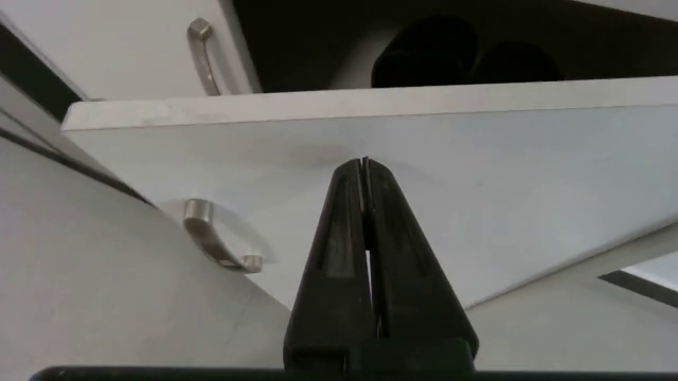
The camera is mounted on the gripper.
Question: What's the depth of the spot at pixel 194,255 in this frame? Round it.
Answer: Around 88cm.

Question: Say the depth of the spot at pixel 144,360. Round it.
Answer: That's 79cm.

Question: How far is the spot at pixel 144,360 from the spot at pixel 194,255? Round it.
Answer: That's roughly 25cm.

